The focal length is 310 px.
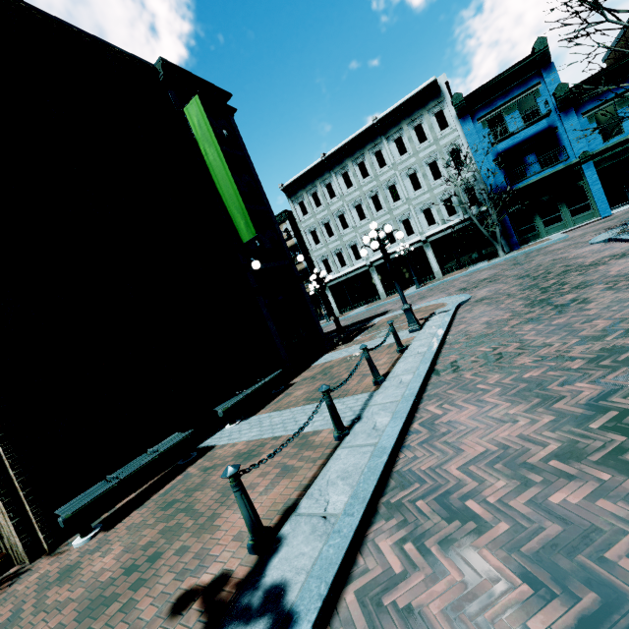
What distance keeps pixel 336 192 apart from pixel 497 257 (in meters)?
14.3

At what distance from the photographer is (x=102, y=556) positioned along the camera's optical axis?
4.38m

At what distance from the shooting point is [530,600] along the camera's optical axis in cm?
195

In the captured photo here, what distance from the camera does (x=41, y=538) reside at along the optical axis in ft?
17.1

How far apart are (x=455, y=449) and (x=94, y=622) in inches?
164

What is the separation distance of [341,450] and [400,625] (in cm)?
235

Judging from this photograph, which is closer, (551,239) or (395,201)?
(551,239)

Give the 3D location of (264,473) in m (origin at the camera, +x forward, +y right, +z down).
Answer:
(4.79, -0.76, 2.42)

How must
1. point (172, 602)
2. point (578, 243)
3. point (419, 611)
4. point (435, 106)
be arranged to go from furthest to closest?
1. point (435, 106)
2. point (578, 243)
3. point (172, 602)
4. point (419, 611)

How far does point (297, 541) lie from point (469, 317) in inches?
325

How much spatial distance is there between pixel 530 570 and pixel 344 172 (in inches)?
1144

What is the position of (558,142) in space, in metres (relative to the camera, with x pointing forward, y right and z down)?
(20.09, 15.60, -11.02)

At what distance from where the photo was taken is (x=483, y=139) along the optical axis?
20.0 m

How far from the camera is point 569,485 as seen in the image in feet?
8.59

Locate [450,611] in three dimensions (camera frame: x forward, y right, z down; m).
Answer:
(2.07, 0.90, 1.96)

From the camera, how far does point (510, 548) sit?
231 centimetres

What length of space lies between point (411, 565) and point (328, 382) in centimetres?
583

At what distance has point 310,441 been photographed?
5.23 m

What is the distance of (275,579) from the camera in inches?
107

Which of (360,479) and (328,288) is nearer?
(360,479)

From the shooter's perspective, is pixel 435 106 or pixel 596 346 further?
pixel 435 106

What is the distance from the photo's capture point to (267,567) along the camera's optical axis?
114 inches

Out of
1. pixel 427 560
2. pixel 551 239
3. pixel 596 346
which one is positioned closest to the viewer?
pixel 427 560
